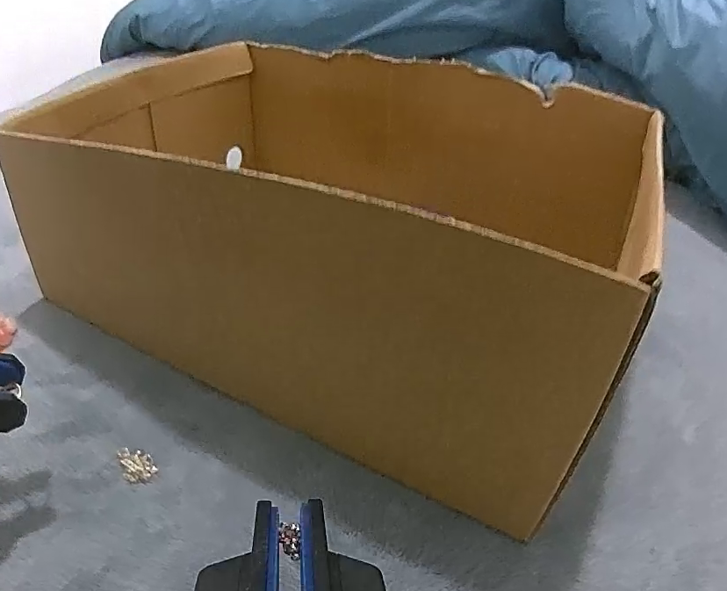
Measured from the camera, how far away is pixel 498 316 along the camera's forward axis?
0.133m

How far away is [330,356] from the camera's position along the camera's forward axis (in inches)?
6.87

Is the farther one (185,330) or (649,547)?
(185,330)

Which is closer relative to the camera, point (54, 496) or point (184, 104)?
point (54, 496)

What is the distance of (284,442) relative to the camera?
207mm

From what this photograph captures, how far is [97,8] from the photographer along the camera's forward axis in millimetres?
1542

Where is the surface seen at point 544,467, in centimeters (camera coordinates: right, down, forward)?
(5.5, 4.9, 15.1)

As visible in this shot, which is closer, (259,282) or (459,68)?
(259,282)

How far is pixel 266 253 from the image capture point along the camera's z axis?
16.3 cm

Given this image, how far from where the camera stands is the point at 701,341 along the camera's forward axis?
0.281 meters

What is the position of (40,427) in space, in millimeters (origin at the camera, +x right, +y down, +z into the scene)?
(-142, 54, 204)

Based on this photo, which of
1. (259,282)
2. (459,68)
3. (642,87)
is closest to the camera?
(259,282)

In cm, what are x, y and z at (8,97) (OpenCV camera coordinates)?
(-106.9, -67.5, 136.2)

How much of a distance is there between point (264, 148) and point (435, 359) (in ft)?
1.038

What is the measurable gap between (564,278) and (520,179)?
22.8cm

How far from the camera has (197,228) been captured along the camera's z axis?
173mm

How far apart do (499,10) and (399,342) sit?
0.602 meters

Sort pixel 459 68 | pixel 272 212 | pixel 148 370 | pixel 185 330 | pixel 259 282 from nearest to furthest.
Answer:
pixel 272 212 → pixel 259 282 → pixel 185 330 → pixel 148 370 → pixel 459 68

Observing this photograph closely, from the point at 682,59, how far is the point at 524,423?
390 mm

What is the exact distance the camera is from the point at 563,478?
15.0 cm

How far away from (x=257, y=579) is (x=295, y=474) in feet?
0.363

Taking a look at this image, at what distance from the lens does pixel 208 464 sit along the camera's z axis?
195mm

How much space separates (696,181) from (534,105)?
0.299m
